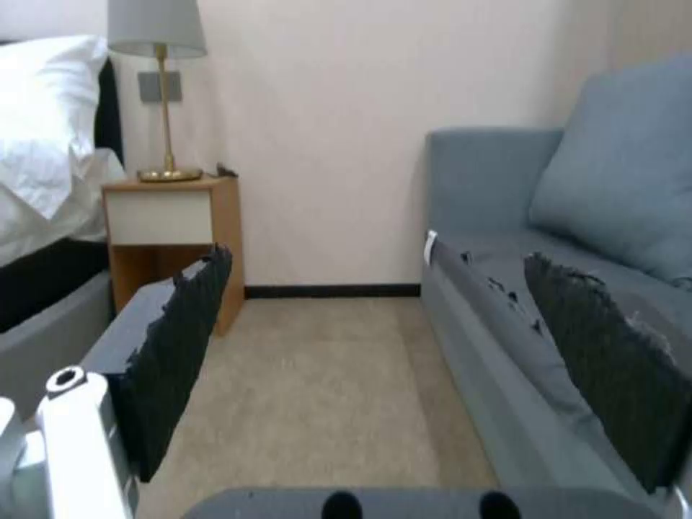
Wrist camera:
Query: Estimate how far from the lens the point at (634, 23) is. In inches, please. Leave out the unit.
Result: 53.7
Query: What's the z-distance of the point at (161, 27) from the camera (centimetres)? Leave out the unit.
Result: 116.1
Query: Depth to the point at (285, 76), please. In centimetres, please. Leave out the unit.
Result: 148.9
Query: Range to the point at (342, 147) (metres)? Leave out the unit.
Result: 1.537
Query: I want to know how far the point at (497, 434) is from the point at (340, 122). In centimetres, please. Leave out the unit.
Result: 112.9
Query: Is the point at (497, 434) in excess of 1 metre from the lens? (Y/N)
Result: N
